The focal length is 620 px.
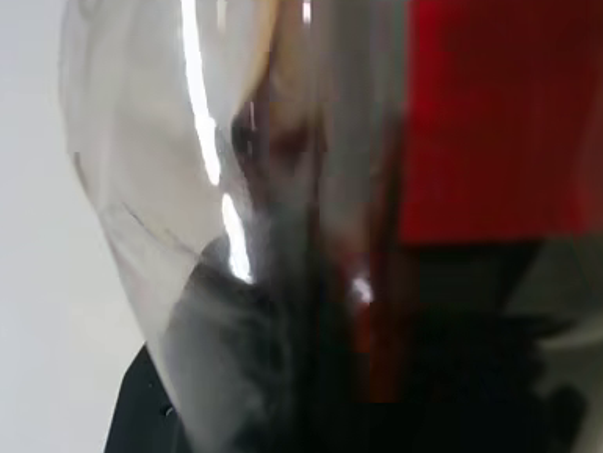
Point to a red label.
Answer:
[519, 21]

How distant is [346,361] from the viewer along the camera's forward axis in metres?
0.067

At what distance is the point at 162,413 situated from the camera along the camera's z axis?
0.072 m

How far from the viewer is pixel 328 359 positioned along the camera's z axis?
0.219 ft

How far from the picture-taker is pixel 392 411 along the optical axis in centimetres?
6.4
